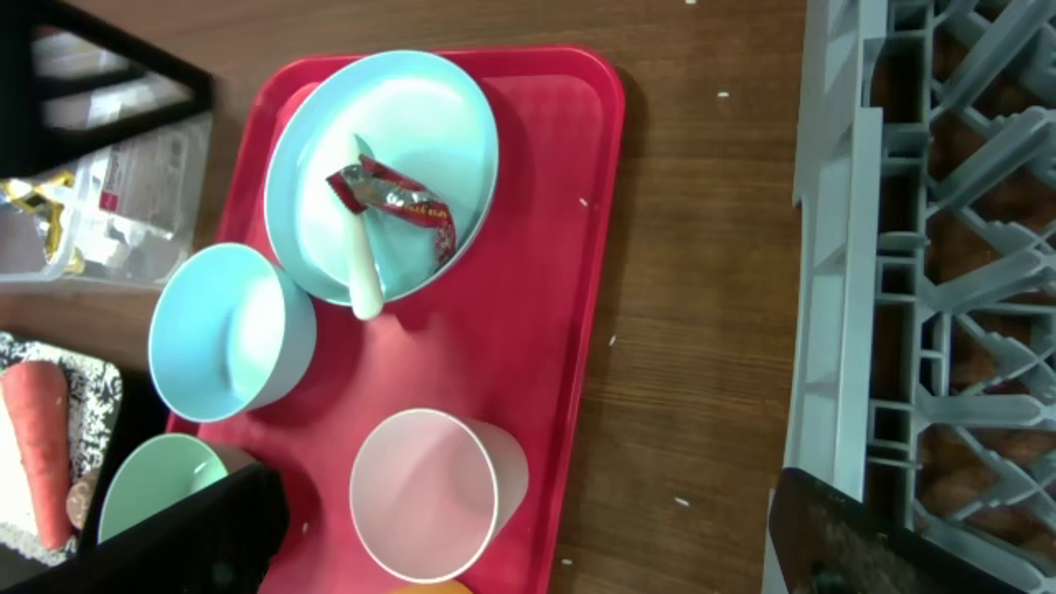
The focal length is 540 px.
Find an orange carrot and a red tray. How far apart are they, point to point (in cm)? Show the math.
Orange carrot: at (35, 388), depth ≈ 42.5 cm
Red tray: at (471, 348), depth ≈ 34.0 cm
Offset in the image plane ≈ 36.0 cm
Depth offset = 42.5 - 34.0 = 8.5 cm
Total distance = √(offset in the image plane² + depth offset²) = √(36.0² + 8.5²) = 37.0 cm
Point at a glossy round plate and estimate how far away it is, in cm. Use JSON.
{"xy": [401, 108], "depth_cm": 39.1}
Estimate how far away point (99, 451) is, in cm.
42.5
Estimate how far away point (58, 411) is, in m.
0.432
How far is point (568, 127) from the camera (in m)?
0.348
